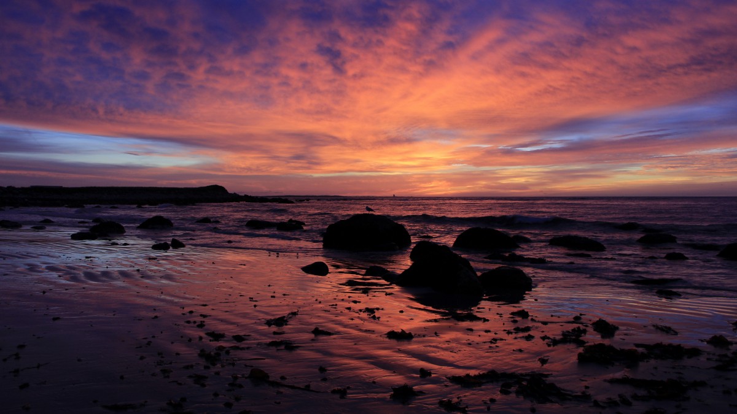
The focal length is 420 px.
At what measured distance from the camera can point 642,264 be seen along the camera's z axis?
14812 millimetres

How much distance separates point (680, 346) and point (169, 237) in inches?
870

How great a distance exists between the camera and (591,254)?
57.6 feet

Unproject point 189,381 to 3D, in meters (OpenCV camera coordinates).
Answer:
(-1.94, 1.89, 4.56)

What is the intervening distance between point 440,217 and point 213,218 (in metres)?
21.5

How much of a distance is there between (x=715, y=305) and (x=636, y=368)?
17.2ft

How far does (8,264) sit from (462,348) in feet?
40.2

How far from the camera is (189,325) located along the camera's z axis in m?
6.62

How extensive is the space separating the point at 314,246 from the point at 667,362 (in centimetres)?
1661

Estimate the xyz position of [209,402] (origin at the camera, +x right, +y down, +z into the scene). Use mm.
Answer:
(-1556, 1913, 4121)

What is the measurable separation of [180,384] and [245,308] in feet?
11.2

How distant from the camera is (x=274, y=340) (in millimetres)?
6039

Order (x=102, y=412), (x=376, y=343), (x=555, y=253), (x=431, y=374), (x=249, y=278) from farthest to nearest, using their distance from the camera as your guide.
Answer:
(x=555, y=253) > (x=249, y=278) > (x=376, y=343) > (x=431, y=374) > (x=102, y=412)

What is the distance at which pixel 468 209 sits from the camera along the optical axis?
66.1 m

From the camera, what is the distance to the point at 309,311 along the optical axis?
783 cm

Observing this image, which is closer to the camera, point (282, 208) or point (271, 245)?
point (271, 245)

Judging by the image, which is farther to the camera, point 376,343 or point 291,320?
point 291,320

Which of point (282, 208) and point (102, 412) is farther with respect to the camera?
point (282, 208)

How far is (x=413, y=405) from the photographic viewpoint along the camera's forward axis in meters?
4.18

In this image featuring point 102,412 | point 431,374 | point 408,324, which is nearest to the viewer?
point 102,412

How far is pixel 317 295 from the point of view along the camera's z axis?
366 inches

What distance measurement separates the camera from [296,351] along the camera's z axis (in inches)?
223

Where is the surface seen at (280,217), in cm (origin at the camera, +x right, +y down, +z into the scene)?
(-950, 113, 4550)
